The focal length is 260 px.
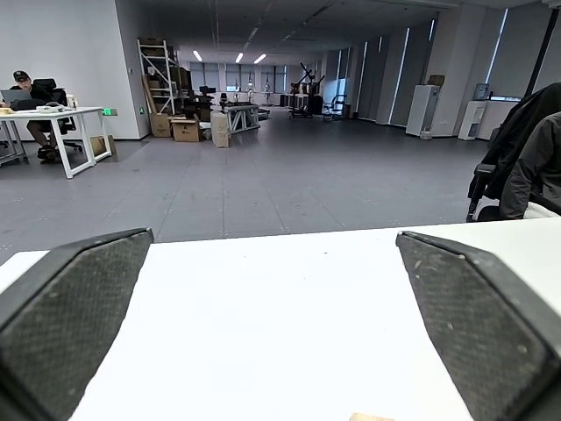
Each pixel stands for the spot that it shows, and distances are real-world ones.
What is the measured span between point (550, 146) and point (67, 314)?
5.178ft

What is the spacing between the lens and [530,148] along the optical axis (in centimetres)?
112.0

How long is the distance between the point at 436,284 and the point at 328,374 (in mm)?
252

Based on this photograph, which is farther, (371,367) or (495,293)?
(371,367)

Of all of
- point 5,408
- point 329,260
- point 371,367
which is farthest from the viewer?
point 329,260

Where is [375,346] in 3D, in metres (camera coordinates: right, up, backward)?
(0.112, -0.144, -0.312)

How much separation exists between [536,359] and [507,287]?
15 millimetres

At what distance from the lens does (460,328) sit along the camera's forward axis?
0.220ft

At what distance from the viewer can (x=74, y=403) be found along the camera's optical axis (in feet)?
0.205

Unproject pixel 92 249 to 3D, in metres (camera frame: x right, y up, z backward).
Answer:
(-0.049, -0.007, -0.070)

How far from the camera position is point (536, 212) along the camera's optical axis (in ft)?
3.683

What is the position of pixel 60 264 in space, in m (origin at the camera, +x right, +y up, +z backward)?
(-0.050, -0.009, -0.061)

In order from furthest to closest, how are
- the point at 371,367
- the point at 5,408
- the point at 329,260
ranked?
the point at 329,260
the point at 371,367
the point at 5,408

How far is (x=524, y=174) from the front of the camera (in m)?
1.141

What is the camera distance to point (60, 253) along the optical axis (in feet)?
0.218

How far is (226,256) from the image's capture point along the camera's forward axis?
0.469 m

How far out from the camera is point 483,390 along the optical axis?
60mm

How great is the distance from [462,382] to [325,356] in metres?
0.259

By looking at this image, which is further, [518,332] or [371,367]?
[371,367]

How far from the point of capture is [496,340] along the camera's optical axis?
5.7cm

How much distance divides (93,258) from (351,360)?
297 mm
